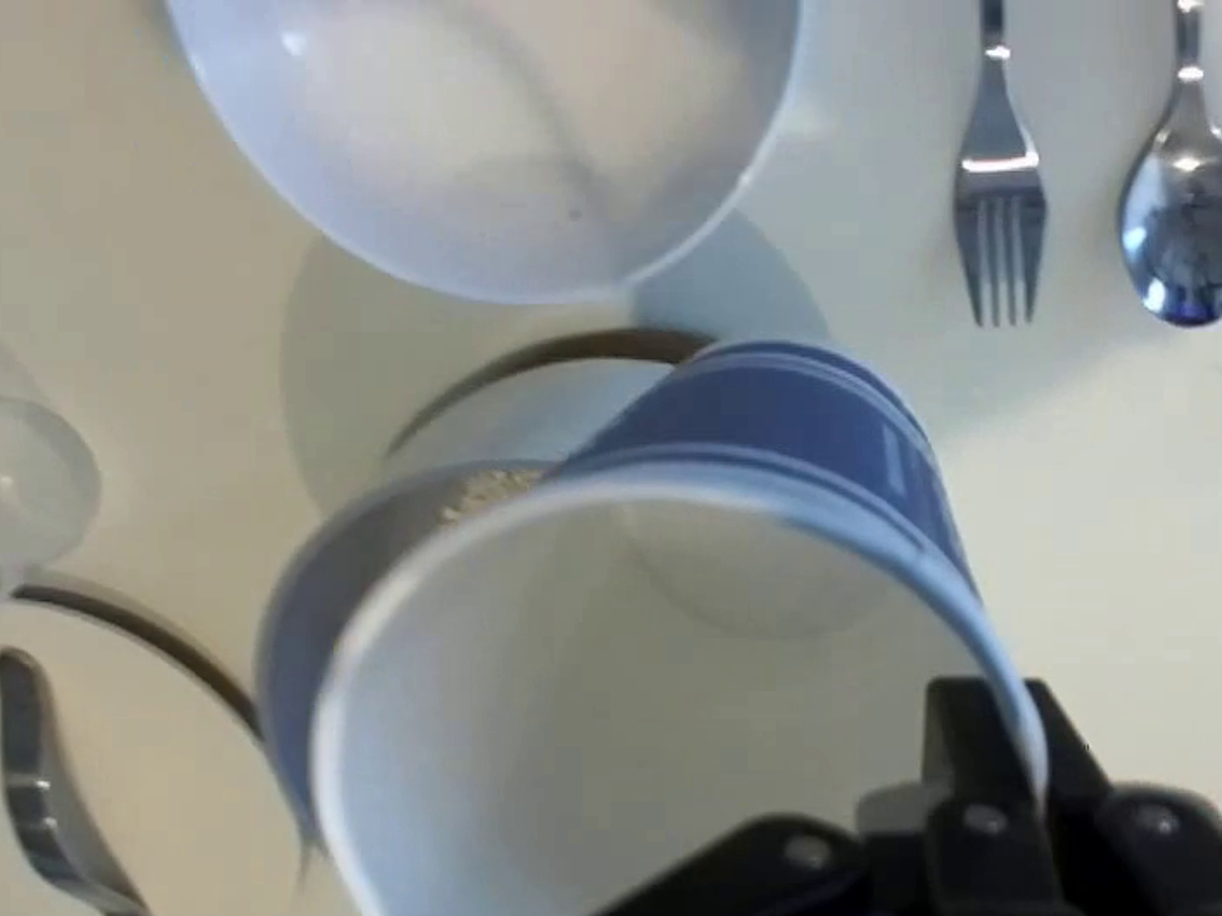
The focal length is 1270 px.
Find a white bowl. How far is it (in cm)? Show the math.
Position in the image: (514, 140)
Edge pixels: (244, 151), (763, 151)
Span in pixels = 763 - 244 = 519 px
Physical span ≈ 14.9 cm
Depth = focal length * physical span / span in pixels = 1270 * 14.9 / 519 = 36.5 cm
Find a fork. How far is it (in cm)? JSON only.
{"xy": [998, 166], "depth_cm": 38.7}
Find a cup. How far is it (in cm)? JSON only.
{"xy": [536, 763], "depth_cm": 20.0}
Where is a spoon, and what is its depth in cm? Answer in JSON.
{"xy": [1190, 230], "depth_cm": 38.7}
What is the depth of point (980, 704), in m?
0.157
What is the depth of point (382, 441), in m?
0.472
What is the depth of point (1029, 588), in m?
0.461
